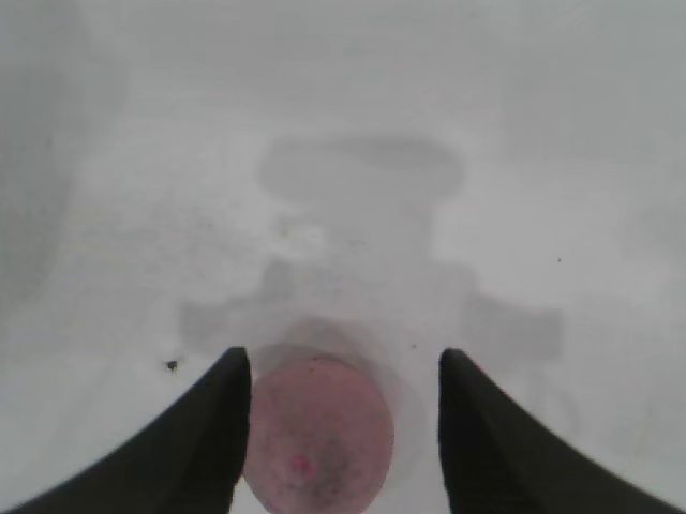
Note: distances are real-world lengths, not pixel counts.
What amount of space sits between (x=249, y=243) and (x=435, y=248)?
0.248 ft

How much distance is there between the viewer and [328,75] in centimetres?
22.0

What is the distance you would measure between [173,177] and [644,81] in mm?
189

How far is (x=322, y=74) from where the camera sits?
0.22 meters

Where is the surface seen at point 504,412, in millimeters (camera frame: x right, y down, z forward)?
(27, 28, 93)

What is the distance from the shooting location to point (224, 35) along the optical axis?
0.724ft

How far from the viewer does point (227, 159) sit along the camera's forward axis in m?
0.22

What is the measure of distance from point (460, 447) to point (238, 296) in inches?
5.47

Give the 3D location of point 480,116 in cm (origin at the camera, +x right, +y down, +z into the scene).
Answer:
(5.3, -5.1, 21.8)

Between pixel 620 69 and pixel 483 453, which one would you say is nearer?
pixel 483 453

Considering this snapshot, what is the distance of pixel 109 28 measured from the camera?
22.2 centimetres

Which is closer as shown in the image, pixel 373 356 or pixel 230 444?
pixel 230 444

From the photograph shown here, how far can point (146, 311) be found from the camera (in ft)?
0.74

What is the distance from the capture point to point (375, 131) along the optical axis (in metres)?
0.22

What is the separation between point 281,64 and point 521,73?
0.310 ft

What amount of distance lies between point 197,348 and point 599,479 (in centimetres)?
17.9

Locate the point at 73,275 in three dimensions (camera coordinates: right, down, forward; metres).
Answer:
(-0.112, 0.012, 0.227)

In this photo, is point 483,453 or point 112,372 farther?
point 112,372

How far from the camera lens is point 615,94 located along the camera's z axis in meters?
0.22

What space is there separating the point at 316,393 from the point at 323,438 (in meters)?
0.02

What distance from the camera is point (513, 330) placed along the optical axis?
22.1cm
